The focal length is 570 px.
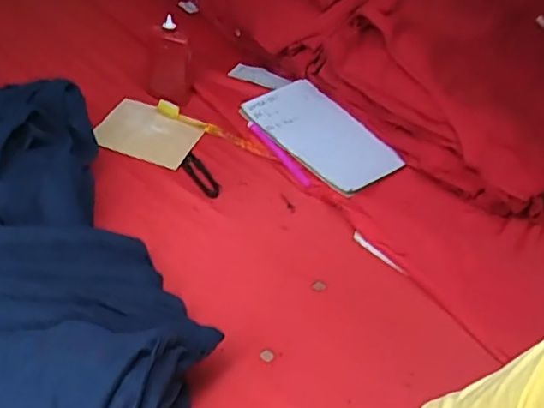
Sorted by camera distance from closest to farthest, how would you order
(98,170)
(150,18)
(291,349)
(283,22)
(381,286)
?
1. (291,349)
2. (381,286)
3. (98,170)
4. (283,22)
5. (150,18)

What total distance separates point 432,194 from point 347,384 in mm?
278

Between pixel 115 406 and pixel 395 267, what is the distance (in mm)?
348

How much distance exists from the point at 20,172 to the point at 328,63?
430mm

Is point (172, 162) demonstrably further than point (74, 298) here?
Yes

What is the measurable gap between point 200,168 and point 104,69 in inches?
9.78

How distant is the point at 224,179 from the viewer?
69.4cm

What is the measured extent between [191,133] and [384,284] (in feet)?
1.04

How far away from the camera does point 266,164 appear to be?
0.73 meters

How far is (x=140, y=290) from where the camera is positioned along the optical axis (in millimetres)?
504

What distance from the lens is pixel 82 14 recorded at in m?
0.95

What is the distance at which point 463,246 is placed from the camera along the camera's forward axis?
64.8 cm

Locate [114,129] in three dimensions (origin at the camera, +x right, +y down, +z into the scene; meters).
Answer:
(-0.201, -0.095, 0.731)

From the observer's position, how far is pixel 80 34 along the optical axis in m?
0.91

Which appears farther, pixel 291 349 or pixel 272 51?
pixel 272 51

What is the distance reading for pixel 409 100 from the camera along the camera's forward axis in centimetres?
74.2

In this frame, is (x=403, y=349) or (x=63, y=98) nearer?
(x=403, y=349)

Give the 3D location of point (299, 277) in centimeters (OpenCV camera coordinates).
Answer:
(2.9, 7.7, 60.4)

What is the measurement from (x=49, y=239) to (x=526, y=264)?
50.1 centimetres

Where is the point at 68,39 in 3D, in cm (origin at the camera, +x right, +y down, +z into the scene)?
(-32.2, -25.9, 90.6)

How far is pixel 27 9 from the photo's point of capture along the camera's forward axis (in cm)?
94.2

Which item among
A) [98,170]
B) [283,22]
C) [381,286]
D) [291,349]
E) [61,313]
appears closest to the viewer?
[61,313]

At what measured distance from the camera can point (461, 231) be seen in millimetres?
663
